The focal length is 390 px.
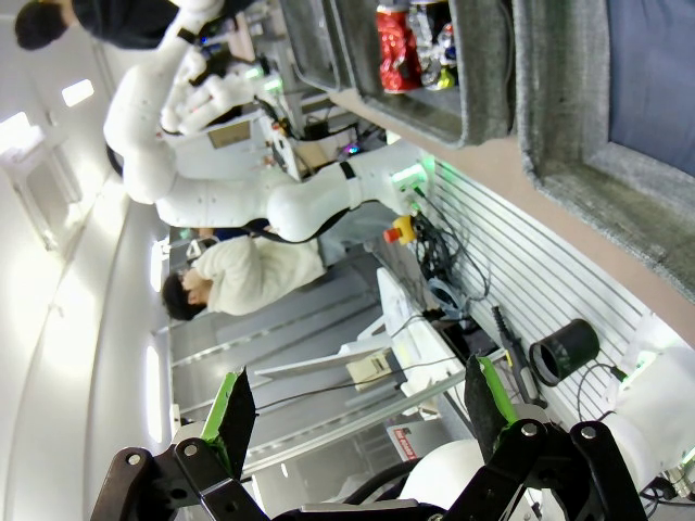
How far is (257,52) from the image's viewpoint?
1.996m

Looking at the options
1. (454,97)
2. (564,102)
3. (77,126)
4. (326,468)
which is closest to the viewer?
(564,102)

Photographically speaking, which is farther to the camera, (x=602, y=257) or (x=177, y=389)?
(x=177, y=389)

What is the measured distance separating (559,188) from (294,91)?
2.090 m

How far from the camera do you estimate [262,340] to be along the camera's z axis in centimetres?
376.9

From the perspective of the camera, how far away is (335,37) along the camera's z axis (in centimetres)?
56.3

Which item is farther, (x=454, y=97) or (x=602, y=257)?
(x=454, y=97)

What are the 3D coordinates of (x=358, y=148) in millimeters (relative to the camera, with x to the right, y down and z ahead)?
(94, -879, 2758)

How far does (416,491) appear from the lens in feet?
1.186

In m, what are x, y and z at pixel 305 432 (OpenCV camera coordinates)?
(-0.332, 1.342, 3.082)

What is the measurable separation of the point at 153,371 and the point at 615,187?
3452mm

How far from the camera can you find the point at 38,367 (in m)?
1.605

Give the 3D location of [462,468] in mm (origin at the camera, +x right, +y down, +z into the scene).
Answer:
(118, 201, 356)

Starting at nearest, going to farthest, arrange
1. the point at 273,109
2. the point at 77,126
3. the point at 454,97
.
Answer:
the point at 454,97
the point at 273,109
the point at 77,126

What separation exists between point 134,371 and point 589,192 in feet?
10.315

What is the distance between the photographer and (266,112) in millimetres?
2409

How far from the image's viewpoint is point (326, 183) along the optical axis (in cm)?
90.1

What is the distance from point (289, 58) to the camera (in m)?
1.997

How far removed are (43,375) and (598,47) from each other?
94.74 inches

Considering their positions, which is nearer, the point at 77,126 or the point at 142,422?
the point at 142,422

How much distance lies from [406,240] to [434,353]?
1.082 feet

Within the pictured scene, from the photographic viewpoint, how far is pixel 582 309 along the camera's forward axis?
0.574 meters

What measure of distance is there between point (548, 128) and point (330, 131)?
7.427 ft
